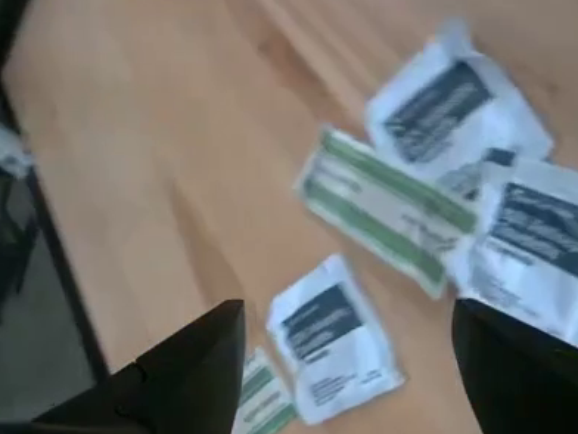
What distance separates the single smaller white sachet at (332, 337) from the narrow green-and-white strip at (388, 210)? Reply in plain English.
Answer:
The single smaller white sachet at (332, 337) and the narrow green-and-white strip at (388, 210) sit about 2.2 in from each other.
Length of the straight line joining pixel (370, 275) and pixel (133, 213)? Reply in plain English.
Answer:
In the real scene, pixel (370, 275) and pixel (133, 213) are separated by 6.7 in, point to point.
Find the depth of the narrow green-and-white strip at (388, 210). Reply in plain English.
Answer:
Measured from the camera, the narrow green-and-white strip at (388, 210) is 6.9 in away.
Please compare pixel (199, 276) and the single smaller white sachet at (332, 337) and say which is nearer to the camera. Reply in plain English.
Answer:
Of pixel (199, 276) and the single smaller white sachet at (332, 337), the one in front from the camera's view is the single smaller white sachet at (332, 337).
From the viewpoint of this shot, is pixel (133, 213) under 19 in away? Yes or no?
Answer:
yes
